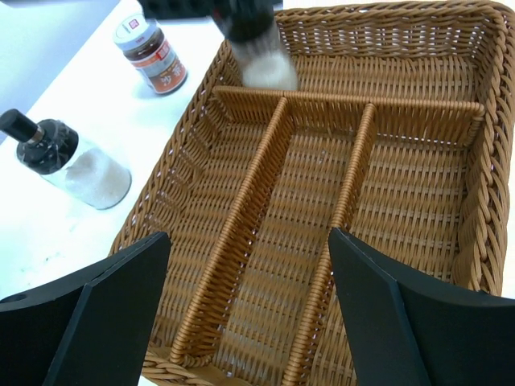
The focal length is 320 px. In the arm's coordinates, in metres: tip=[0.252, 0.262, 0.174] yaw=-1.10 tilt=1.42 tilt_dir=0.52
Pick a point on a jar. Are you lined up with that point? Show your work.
Jar: pixel (149, 52)
Going straight down, the gripper lands at: (307, 301)
Gap right in the image ≈ -0.164 m
Gap up in the image ≈ 0.310 m
Image right, in the arm's axes = (cos(yaw), sin(yaw)) = (cos(-1.10), sin(-1.10)) = (0.454, -0.891)
Image up, in the arm's axes = (-sin(yaw), cos(yaw)) = (0.891, 0.454)
Move = gap right × image right + gap up × image up = -0.164 × (0.454, -0.891) + 0.310 × (0.891, 0.454) = (0.202, 0.287) m
Goal = tip + move = (0.252, 0.262) + (0.202, 0.287) = (0.454, 0.549) m
Length of the move = √(0.202² + 0.287²) = 0.351 m
Lined up (within 0.02 m)? 0.351 ≥ 0.02, so no
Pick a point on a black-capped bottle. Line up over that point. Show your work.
Black-capped bottle: pixel (49, 149)
Going straight down, the gripper lands at: (307, 301)
Gap right in the image ≈ -0.228 m
Gap up in the image ≈ 0.143 m
Image right, in the arm's axes = (cos(yaw), sin(yaw)) = (cos(-1.10), sin(-1.10)) = (0.454, -0.891)
Image up, in the arm's axes = (-sin(yaw), cos(yaw)) = (0.891, 0.454)
Move = gap right × image right + gap up × image up = -0.228 × (0.454, -0.891) + 0.143 × (0.891, 0.454) = (0.024, 0.268) m
Goal = tip + move = (0.252, 0.262) + (0.024, 0.268) = (0.276, 0.530) m
Length of the move = √(0.024² + 0.268²) = 0.269 m
Already lined up (within 0.02 m)? 0.269 ≥ 0.02, so no
